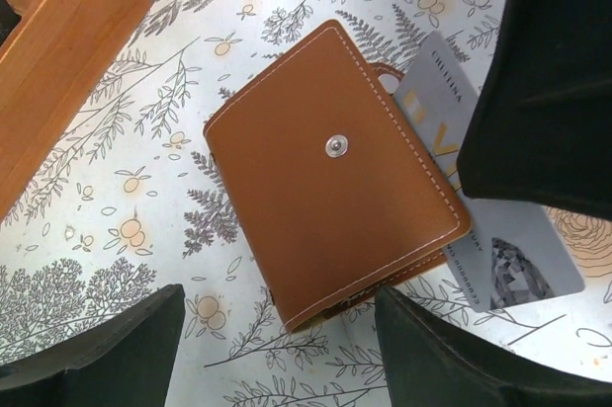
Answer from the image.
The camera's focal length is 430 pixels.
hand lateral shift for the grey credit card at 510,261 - Right 7 centimetres
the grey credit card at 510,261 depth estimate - 13 centimetres
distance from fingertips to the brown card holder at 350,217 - 4 centimetres
